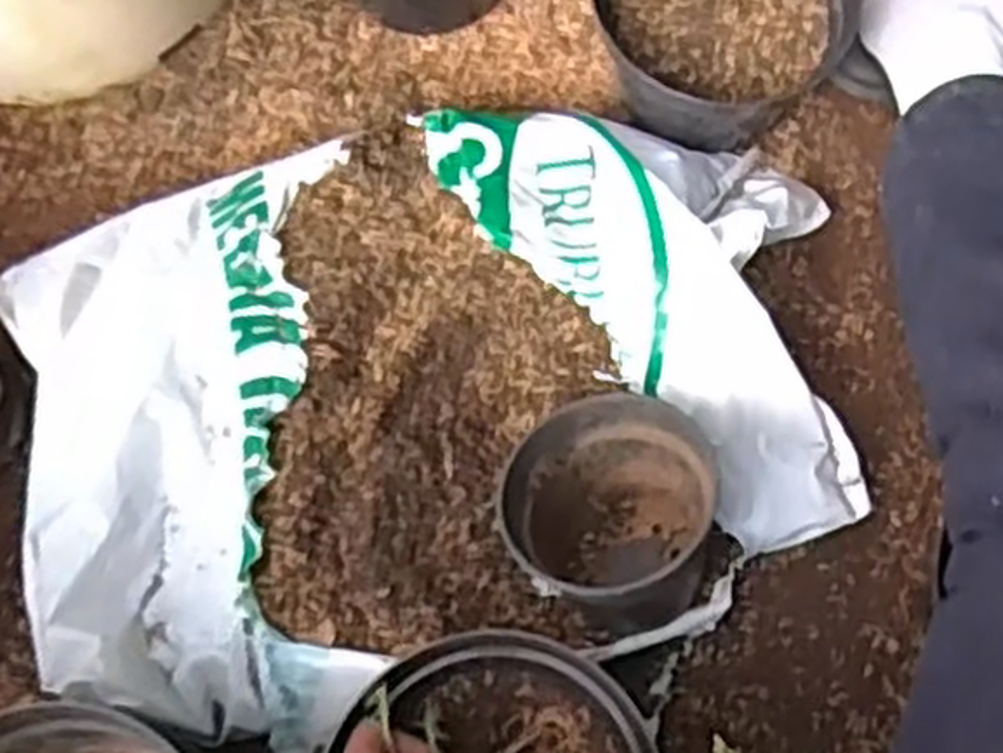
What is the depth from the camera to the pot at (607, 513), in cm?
73.6
